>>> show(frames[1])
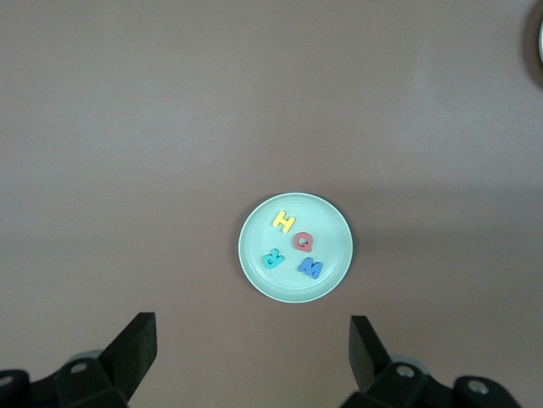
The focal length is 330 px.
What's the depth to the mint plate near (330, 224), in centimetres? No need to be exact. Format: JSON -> {"estimate_cm": 59}
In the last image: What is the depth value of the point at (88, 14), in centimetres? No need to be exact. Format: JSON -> {"estimate_cm": 54}
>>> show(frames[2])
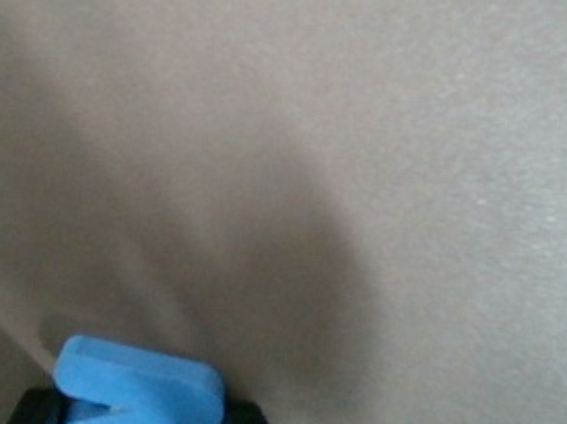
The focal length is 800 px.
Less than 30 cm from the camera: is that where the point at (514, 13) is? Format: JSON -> {"estimate": true}
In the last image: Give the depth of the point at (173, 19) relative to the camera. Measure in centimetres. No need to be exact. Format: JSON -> {"estimate_cm": 13}
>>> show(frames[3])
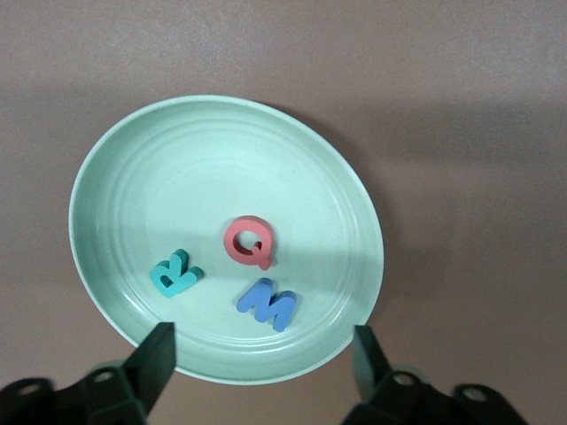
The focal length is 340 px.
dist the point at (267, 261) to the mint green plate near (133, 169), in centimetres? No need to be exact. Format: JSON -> {"estimate_cm": 10}
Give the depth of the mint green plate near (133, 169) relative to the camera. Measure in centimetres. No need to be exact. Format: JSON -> {"estimate_cm": 22}
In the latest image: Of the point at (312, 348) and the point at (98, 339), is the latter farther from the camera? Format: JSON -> {"estimate": true}
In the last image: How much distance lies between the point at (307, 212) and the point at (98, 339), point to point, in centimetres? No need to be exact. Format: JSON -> {"estimate_cm": 21}
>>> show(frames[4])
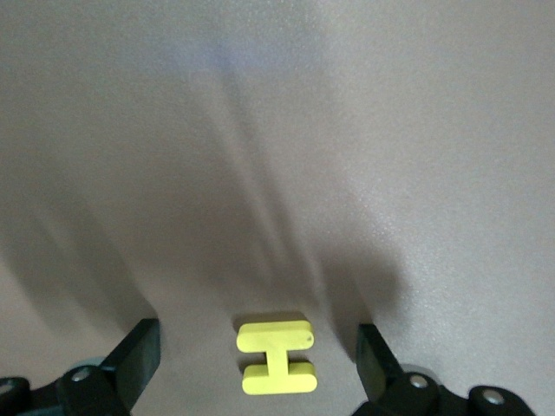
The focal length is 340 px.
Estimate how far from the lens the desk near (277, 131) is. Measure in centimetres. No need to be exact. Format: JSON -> {"estimate_cm": 12}
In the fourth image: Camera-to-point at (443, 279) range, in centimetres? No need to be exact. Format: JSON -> {"estimate_cm": 13}
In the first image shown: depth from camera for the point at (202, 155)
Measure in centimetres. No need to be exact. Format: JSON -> {"estimate_cm": 58}
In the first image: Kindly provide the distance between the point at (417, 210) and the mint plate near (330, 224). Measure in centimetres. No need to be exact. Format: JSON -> {"estimate_cm": 16}
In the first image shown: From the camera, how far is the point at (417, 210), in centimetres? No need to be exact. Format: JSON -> {"estimate_cm": 59}
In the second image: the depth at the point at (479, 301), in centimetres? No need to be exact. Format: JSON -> {"estimate_cm": 15}
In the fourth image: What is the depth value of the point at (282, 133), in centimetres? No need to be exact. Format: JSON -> {"estimate_cm": 12}
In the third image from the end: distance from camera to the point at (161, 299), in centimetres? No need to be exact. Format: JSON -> {"estimate_cm": 15}
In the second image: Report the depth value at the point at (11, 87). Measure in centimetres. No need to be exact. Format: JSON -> {"estimate_cm": 13}
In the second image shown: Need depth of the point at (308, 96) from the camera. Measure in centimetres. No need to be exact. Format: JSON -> {"estimate_cm": 13}
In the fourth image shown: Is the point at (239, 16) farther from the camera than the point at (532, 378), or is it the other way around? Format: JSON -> {"estimate": "point at (532, 378)"}
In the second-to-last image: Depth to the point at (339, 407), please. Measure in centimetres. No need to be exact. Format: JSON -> {"estimate_cm": 28}
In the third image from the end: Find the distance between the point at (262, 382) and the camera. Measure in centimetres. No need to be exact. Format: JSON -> {"estimate_cm": 15}
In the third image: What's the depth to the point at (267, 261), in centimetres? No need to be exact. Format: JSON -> {"estimate_cm": 23}
